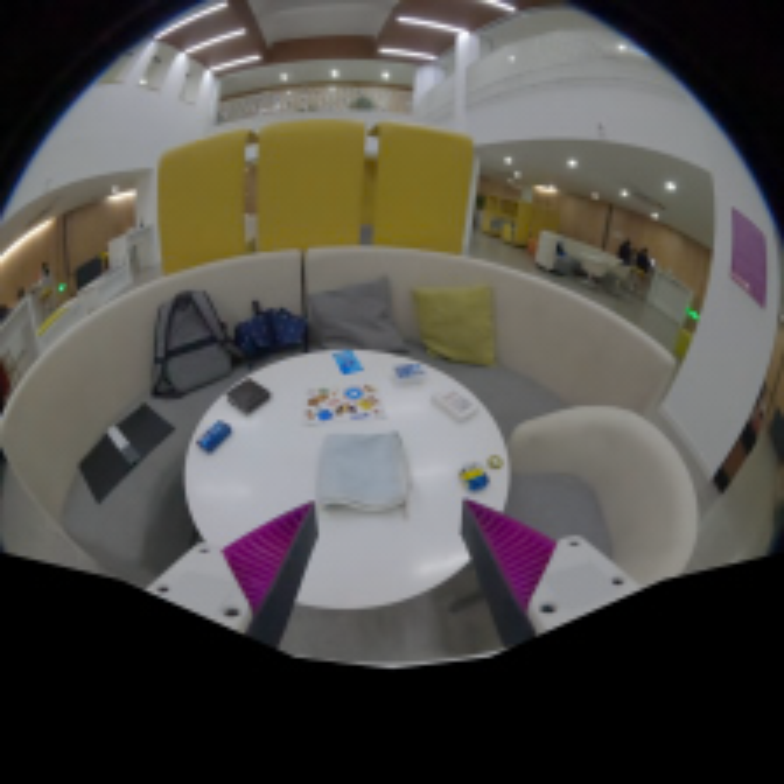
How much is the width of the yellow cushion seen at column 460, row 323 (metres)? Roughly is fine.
About 0.36m
